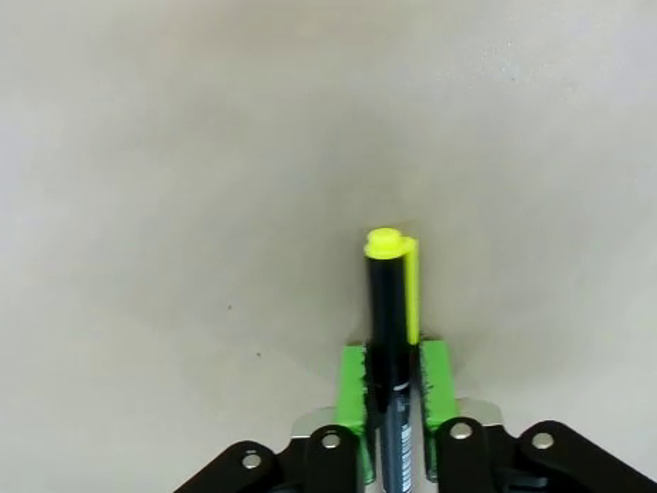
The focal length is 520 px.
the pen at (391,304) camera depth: 14 cm
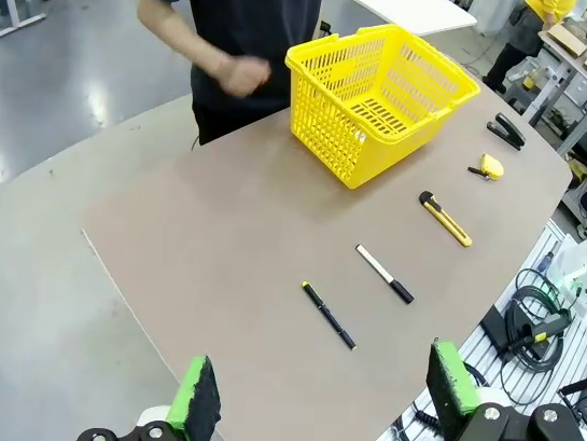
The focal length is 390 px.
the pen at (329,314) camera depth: 60 cm
